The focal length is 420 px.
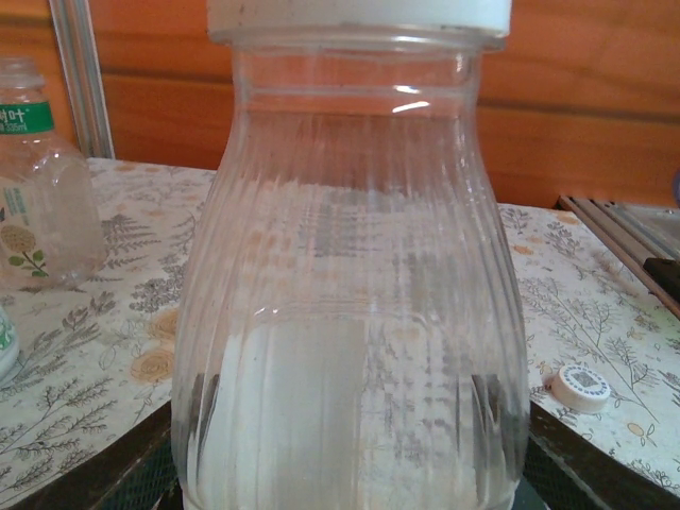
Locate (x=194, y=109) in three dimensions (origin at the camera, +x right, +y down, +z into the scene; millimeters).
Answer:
(-222, -220, 630)

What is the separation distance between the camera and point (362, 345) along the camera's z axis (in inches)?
2.68

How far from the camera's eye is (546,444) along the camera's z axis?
64 millimetres

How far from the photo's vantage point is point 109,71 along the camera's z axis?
0.626m

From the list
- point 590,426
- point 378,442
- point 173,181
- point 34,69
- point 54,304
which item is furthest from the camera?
point 173,181

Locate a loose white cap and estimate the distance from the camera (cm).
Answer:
(581, 388), 24.3 cm

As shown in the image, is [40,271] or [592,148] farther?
[592,148]

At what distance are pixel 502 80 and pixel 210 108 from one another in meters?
0.419

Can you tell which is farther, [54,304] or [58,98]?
[58,98]

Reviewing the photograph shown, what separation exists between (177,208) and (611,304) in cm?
44.5

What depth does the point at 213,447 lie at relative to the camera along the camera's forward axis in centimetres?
6.4

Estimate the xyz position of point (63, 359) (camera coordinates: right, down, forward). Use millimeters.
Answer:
(-170, 65, 251)

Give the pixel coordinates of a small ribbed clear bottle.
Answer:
[351,298]

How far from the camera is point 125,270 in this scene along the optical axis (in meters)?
0.347

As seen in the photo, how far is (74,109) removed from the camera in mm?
631

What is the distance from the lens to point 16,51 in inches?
21.04

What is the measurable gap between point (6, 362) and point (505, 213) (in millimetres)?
519

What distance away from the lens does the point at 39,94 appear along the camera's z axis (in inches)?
10.89

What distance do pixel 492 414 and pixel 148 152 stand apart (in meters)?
0.718
